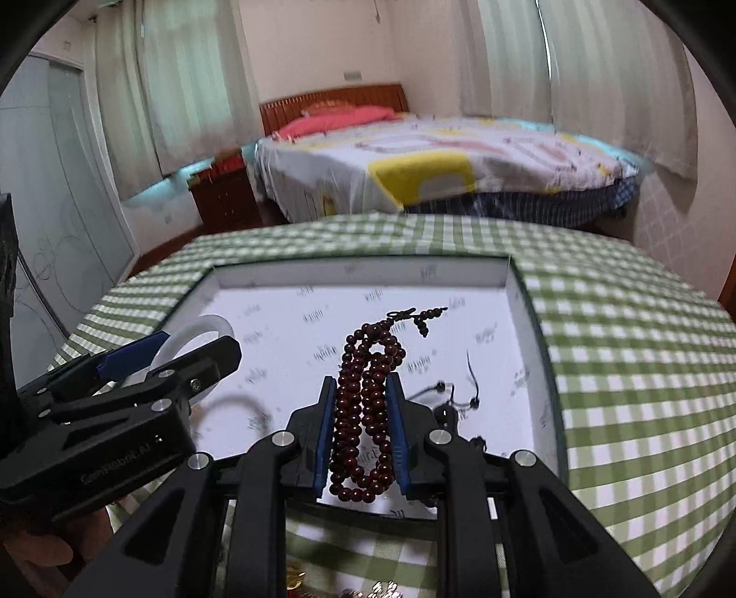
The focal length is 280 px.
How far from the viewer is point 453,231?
0.380 m

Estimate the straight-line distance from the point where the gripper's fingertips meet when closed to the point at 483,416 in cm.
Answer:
8.4

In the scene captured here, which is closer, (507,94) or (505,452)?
(505,452)

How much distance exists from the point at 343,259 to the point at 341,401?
0.580ft

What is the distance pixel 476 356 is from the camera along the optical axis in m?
0.190

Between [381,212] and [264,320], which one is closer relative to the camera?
[264,320]

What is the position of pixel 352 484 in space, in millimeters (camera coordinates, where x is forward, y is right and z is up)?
(95, -3, -65)

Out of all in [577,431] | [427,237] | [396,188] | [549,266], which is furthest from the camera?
[396,188]

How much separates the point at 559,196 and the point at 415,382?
772 mm

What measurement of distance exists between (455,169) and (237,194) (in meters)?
1.843

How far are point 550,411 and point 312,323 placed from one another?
19.7 cm

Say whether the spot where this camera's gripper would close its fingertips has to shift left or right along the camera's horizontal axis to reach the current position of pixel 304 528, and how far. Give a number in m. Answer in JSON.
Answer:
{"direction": "left", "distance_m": 0.031}

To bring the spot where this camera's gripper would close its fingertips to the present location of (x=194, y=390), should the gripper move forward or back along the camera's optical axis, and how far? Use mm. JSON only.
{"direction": "back", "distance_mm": 33}

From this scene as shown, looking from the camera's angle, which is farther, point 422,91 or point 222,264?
point 422,91

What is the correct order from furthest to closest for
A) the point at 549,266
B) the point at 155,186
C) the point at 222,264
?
the point at 155,186 > the point at 222,264 > the point at 549,266

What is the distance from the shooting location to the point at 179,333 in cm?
16.1

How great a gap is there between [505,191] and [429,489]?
64.1 centimetres

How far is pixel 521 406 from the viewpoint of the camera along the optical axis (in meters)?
0.153

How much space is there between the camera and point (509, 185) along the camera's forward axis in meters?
0.522

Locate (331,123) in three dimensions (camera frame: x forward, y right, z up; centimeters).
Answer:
(163.2, -19.3, 133.6)

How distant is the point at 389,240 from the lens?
367 mm

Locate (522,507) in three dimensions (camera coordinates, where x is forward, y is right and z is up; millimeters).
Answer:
(47, 39, -46)

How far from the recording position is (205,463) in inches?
2.37

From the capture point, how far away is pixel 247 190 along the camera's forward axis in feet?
6.016

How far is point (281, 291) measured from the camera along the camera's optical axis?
29.2 centimetres

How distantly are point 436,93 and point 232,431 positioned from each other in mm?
2610

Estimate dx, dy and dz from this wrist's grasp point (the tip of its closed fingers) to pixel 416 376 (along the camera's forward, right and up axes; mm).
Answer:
(59, 38, -5)
